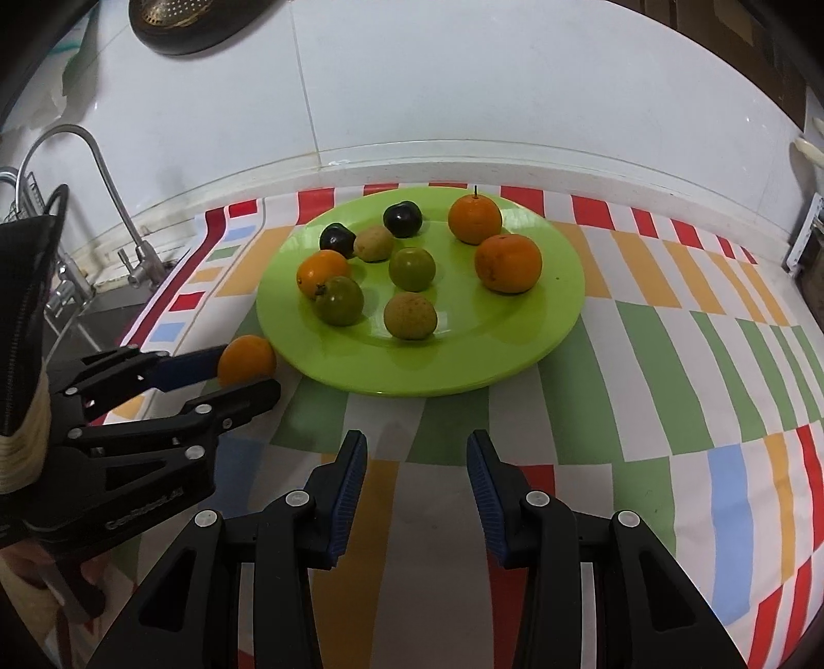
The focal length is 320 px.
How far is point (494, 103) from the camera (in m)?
0.22
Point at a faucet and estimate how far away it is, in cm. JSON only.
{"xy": [150, 268], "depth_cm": 26.8}
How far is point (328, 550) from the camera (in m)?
0.07
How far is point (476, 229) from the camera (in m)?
0.21
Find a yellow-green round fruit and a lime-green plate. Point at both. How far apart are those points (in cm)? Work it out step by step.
Yellow-green round fruit: pixel (410, 317), depth ≈ 15.9 cm
Lime-green plate: pixel (487, 335), depth ≈ 16.5 cm
Gap across the image ≈ 4.2 cm
Depth gap = 16.5 − 15.9 = 0.6 cm
Straight-line distance = √(gap across the image² + depth gap²) = √(4.2² + 0.6²) = 4.2 cm
